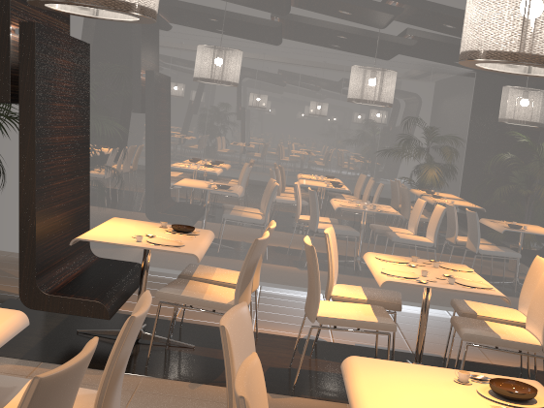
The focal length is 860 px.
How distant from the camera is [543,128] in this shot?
792cm

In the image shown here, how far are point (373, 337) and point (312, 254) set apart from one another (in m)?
1.89

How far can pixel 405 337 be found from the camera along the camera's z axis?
23.0ft

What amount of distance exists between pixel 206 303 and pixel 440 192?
3464mm

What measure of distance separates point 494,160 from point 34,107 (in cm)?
455

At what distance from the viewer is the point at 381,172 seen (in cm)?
798

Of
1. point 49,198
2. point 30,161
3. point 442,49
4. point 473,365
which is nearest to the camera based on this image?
point 30,161

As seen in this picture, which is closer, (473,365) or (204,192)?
(473,365)

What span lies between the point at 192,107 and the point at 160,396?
370 centimetres

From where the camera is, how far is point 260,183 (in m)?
8.00

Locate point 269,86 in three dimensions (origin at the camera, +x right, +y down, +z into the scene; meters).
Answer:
(-0.03, -1.09, 7.92)

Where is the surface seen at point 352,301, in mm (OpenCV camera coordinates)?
(549, 663, 5915)

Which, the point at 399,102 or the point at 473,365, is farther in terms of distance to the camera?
the point at 399,102

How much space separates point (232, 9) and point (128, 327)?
5.42 m

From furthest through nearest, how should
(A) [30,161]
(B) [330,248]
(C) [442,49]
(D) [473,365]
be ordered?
(C) [442,49], (D) [473,365], (B) [330,248], (A) [30,161]

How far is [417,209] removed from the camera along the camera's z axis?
8.00 metres

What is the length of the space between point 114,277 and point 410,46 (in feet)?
12.0

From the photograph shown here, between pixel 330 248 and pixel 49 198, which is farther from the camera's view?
pixel 330 248

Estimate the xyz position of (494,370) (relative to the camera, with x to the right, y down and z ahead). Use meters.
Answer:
(1.61, 1.20, 6.33)

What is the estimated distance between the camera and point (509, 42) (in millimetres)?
3868

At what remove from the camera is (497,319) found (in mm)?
5872

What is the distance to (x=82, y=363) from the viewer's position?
7.93 ft

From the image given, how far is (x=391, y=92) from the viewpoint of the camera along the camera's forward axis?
791 cm
